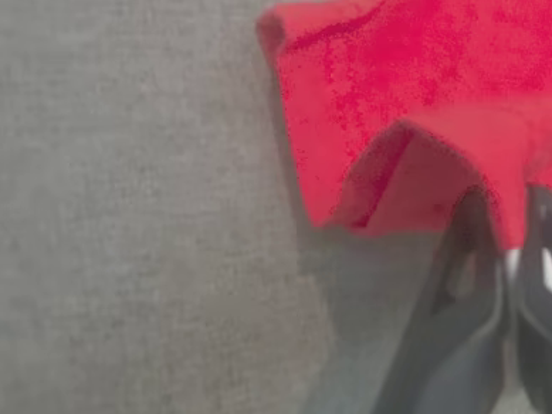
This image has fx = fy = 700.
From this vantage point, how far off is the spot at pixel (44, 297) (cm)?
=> about 16.1 centimetres
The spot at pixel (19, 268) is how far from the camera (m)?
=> about 0.161 metres
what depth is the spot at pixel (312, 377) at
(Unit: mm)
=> about 166 millimetres
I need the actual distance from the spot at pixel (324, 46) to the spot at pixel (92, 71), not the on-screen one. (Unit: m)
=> about 0.049 metres
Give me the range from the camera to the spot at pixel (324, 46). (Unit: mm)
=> about 172 millimetres
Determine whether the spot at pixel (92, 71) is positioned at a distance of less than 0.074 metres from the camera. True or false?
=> false
